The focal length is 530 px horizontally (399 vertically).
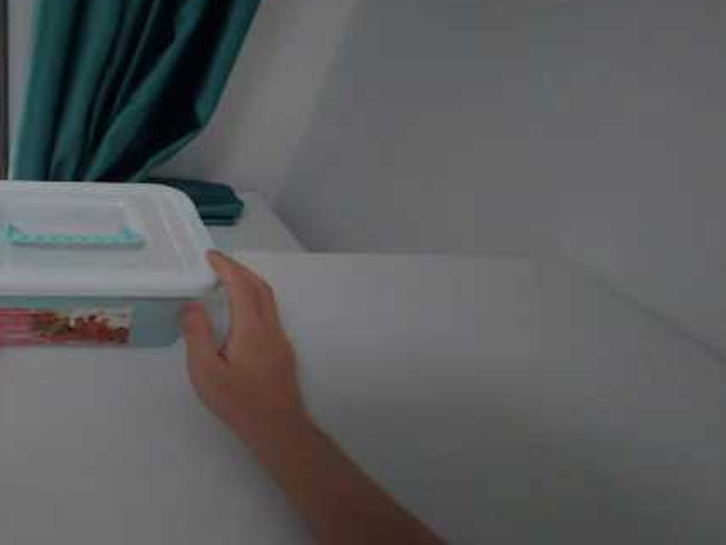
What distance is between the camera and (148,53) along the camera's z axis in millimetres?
818

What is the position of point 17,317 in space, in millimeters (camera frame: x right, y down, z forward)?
(-244, 62, 373)

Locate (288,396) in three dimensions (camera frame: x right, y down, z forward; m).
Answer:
(-0.048, 0.108, 0.402)

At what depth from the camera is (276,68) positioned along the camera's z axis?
1.137m

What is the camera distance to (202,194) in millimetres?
1155

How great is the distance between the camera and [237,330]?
398 mm

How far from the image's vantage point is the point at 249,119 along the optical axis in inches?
47.44

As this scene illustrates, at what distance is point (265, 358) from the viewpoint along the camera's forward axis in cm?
40.1

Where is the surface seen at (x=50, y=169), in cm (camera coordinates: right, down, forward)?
(-54.1, -23.7, 89.9)

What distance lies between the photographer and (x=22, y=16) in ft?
2.413

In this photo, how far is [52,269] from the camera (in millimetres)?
353

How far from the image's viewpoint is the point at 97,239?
379mm
